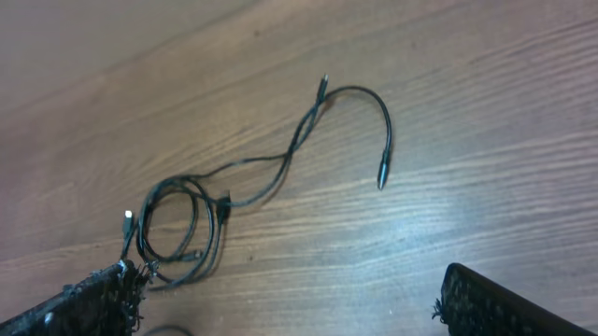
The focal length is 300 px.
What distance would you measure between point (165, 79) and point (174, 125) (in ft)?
0.368

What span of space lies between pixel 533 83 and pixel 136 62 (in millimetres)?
663

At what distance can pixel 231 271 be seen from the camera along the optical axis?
0.377 metres

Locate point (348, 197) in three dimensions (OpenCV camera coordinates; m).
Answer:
(0.060, 0.036, 0.355)

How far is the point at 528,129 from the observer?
30.9 centimetres

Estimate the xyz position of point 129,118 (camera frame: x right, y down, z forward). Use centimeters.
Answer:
(-31.0, -9.0, 55.9)

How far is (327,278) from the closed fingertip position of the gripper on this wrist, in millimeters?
255

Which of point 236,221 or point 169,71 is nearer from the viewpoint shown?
point 236,221

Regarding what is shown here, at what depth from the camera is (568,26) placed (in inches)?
12.96

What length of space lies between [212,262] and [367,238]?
0.197 m

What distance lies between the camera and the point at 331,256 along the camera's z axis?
338 mm

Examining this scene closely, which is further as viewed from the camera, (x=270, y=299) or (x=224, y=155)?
(x=224, y=155)

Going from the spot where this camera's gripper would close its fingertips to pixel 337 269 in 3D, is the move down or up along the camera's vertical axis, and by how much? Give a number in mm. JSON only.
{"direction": "down", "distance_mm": 78}

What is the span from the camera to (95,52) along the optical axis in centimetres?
61.2

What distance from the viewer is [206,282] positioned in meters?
0.384

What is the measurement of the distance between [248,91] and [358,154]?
0.684 ft

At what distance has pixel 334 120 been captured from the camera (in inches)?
15.63

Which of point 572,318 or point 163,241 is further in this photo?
point 163,241

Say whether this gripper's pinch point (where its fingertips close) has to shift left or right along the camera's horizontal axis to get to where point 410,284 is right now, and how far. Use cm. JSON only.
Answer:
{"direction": "right", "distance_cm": 11.4}

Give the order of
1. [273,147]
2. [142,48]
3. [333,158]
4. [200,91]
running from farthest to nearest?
[142,48]
[200,91]
[273,147]
[333,158]

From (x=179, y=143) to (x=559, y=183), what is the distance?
48.5cm

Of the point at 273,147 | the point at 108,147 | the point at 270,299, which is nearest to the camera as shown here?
the point at 270,299

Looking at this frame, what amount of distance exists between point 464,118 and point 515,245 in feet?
0.460

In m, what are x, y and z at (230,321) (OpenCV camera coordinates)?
(-0.078, 0.183, 0.355)

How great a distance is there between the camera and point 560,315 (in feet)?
0.826

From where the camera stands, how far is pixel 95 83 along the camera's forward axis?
25.48 inches

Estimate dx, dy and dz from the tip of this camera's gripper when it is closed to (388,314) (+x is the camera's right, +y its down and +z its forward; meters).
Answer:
(0.091, 0.112, 0.204)
